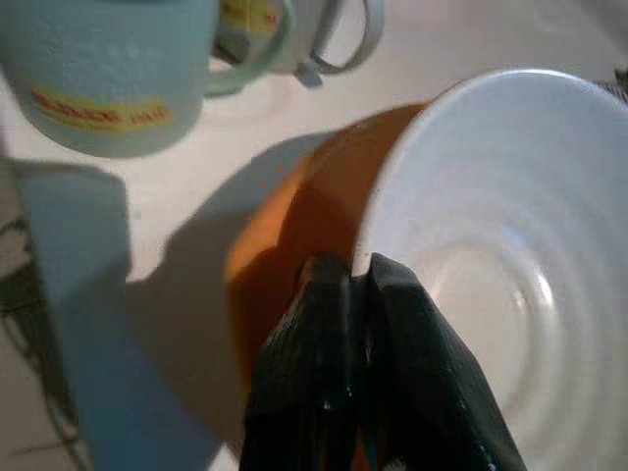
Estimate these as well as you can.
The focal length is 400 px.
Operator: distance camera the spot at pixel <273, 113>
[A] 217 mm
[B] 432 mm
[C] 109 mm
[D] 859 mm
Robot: A
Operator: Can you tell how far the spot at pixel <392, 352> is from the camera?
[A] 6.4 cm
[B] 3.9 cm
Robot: A
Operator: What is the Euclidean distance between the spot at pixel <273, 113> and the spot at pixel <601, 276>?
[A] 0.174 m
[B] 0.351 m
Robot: A
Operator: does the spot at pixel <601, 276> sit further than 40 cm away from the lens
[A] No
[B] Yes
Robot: A
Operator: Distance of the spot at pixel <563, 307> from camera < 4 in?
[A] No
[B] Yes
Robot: A
